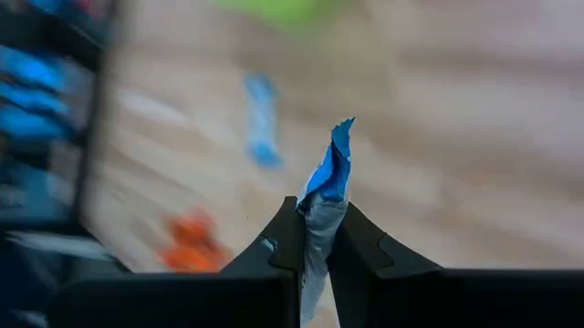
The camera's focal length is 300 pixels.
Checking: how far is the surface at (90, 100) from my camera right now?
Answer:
23.4 in
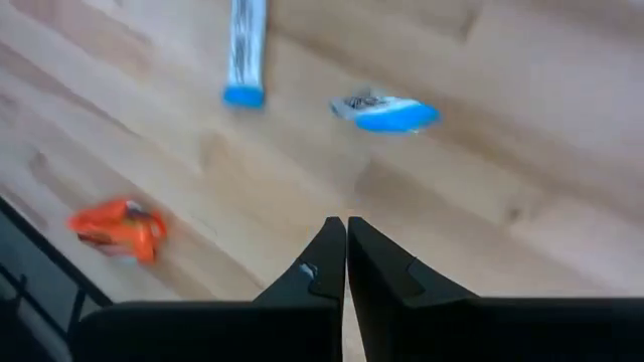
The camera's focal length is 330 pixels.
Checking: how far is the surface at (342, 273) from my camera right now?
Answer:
2.7 in
